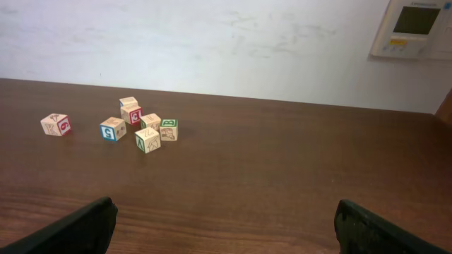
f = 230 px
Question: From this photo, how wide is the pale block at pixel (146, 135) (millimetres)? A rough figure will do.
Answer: About 41 millimeters

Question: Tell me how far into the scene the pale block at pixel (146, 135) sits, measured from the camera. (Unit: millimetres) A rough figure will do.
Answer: About 385 millimeters

